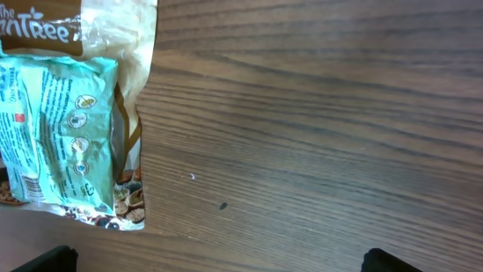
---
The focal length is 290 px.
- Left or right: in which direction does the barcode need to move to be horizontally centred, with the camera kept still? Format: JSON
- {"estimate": "right"}
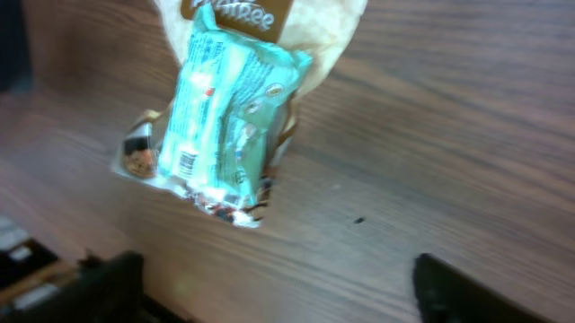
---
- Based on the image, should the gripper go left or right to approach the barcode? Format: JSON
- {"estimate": "left"}
